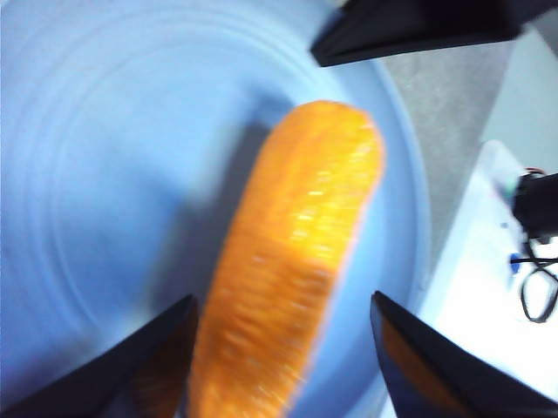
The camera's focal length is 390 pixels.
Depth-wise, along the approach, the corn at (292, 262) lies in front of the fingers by 4.8 cm.
